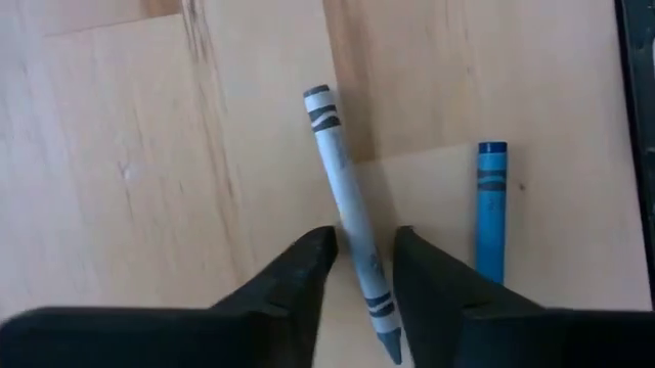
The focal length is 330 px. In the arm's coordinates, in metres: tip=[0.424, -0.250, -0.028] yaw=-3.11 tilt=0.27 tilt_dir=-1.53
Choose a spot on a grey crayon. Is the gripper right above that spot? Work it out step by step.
Grey crayon: at (346, 199)
Going straight down, the gripper lands at: (360, 244)
Offset right in the picture ≈ -0.006 m
Offset up in the picture ≈ 0.018 m
Picture right, in the arm's axes = (cos(yaw), sin(yaw)) = (cos(-3.11), sin(-3.11)) = (-1.000, -0.032)
Picture up, in the arm's axes = (-sin(yaw), cos(yaw)) = (0.032, -1.000)
Move = offset right × picture right + offset up × picture up = -0.006 × (-1.000, -0.032) + 0.018 × (0.032, -1.000) = (0.007, -0.018) m
Goal = tip + move = (0.424, -0.250) + (0.007, -0.018) = (0.431, -0.268) m
Distance to move = √(0.007² + (-0.018)²) = 0.019 m
Lined up (within 0.02 m)? 0.019 < 0.02, so yes
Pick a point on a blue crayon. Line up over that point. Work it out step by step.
Blue crayon: at (491, 209)
Going straight down, the gripper lands at: (360, 244)
Offset right in the picture ≈ 0.030 m
Offset up in the picture ≈ 0.015 m
Picture right, in the arm's axes = (cos(yaw), sin(yaw)) = (cos(-3.11), sin(-3.11)) = (-1.000, -0.032)
Picture up, in the arm's axes = (-sin(yaw), cos(yaw)) = (0.032, -1.000)
Move = offset right × picture right + offset up × picture up = 0.030 × (-1.000, -0.032) + 0.015 × (0.032, -1.000) = (-0.030, -0.016) m
Goal = tip + move = (0.424, -0.250) + (-0.030, -0.016) = (0.394, -0.266) m
Distance to move = √((-0.030)² + (-0.016)²) = 0.034 m
Already lined up (within 0.02 m)? 0.034 ≥ 0.02, so no
